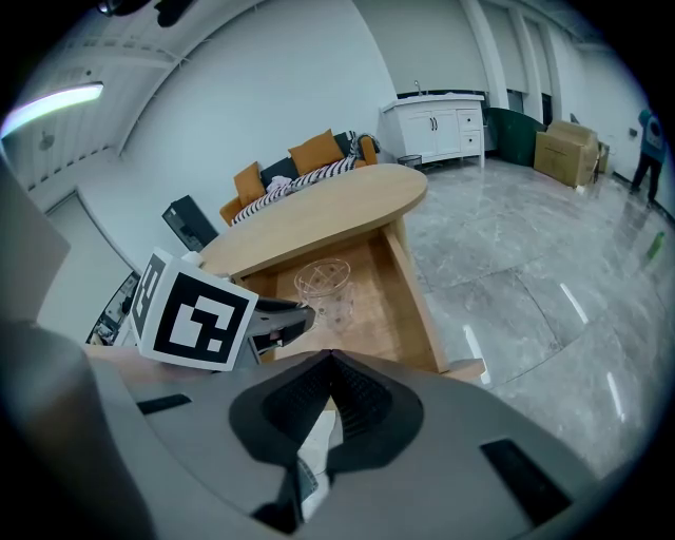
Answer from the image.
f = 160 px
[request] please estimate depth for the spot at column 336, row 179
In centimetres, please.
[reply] About 54.9 centimeters.
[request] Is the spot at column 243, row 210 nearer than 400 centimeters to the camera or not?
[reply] Yes.
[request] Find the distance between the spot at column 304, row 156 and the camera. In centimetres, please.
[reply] About 148.2 centimeters.
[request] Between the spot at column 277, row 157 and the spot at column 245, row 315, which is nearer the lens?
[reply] The spot at column 245, row 315.
